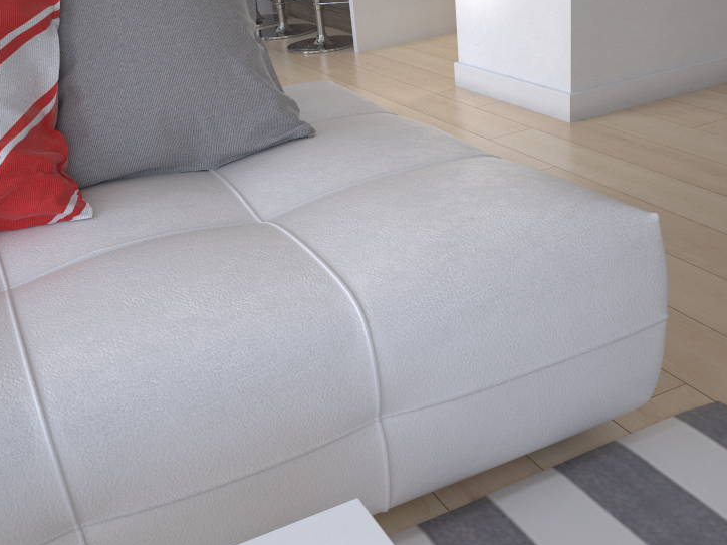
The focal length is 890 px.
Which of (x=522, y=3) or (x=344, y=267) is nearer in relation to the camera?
(x=344, y=267)

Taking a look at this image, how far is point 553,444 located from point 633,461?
0.14 meters

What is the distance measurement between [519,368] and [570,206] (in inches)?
10.0

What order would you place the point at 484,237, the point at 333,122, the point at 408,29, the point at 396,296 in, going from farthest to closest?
the point at 408,29, the point at 333,122, the point at 484,237, the point at 396,296

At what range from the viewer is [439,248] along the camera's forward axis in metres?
1.25

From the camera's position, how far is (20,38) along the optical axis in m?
1.51

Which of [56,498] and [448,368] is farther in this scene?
[448,368]

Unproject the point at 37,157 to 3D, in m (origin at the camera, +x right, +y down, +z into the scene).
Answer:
(-0.53, -0.19, 1.46)

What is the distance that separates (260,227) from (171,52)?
1.37ft

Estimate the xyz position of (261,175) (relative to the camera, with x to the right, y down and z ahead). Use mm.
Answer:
(-185, -176, 1618)

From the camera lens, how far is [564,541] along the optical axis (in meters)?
1.27

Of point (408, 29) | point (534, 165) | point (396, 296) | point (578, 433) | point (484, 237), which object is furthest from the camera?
point (408, 29)

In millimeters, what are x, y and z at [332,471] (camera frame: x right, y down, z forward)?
(-42, 270, 1198)

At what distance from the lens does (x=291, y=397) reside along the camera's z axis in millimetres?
1129

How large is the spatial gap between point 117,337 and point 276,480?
277 millimetres

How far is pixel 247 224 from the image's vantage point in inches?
58.0

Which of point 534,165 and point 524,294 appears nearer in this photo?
point 524,294

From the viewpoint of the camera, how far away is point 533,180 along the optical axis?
1.42m

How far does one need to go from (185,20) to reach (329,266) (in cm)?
65

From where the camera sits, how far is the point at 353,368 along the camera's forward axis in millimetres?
1159

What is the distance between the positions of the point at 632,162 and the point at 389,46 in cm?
224

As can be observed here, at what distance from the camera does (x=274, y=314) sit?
44.9 inches

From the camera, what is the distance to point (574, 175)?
2.67 metres
